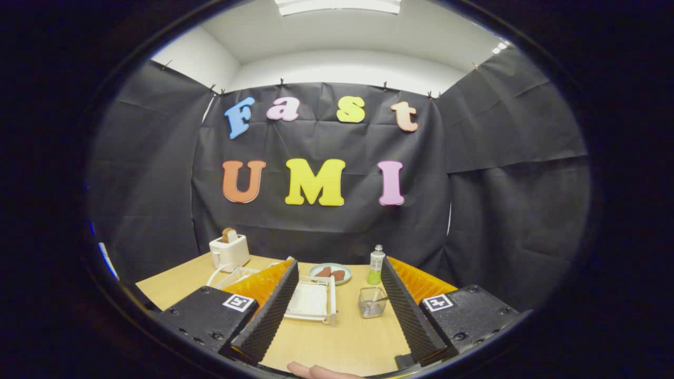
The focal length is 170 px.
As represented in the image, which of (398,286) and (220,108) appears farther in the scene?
(220,108)

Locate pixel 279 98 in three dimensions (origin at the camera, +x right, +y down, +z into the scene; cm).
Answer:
(-43.9, -77.9, 95.6)

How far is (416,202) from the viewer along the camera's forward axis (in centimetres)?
98.0

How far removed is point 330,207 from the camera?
3.182ft

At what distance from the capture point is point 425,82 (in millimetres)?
1014

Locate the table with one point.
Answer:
(342, 342)

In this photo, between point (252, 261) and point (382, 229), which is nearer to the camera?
point (252, 261)

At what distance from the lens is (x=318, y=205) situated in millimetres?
969

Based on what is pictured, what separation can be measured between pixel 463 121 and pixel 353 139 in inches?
29.22

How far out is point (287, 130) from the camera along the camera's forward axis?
95.9 centimetres

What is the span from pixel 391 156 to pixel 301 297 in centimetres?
96.2

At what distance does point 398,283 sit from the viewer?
9.3 cm

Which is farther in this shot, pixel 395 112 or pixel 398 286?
pixel 395 112

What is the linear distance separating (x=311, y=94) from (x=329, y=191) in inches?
31.18

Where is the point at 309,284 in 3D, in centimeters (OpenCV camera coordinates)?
(-13.2, 42.1, 58.7)

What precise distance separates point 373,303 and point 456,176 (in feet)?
3.143

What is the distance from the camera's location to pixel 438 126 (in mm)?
986

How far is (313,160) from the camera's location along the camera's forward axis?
969 mm
